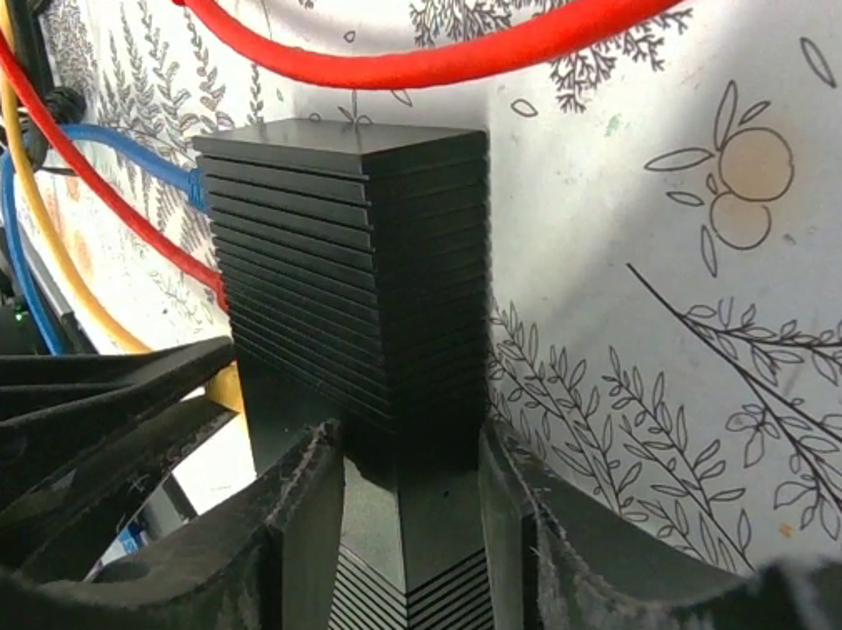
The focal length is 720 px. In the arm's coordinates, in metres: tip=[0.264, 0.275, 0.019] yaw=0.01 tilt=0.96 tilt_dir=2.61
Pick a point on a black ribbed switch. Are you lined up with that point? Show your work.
Black ribbed switch: pixel (347, 202)
Going straight down, the gripper lands at: (411, 431)
Error right in the picture ≈ -0.004 m
Error up in the picture ≈ 0.049 m
Picture right, in the arm's axes = (cos(yaw), sin(yaw)) = (cos(0.01), sin(0.01)) = (1.000, 0.010)
Picture up, in the arm's axes = (-sin(yaw), cos(yaw)) = (-0.010, 1.000)
Move = error right × picture right + error up × picture up = -0.004 × (1.000, 0.010) + 0.049 × (-0.010, 1.000) = (-0.004, 0.049) m
Goal = tip + move = (0.264, 0.275) + (-0.004, 0.049) = (0.260, 0.324) m
Distance to move = √((-0.004)² + 0.049²) = 0.049 m
Lined up (within 0.02 m)? 0.049 ≥ 0.02, so no
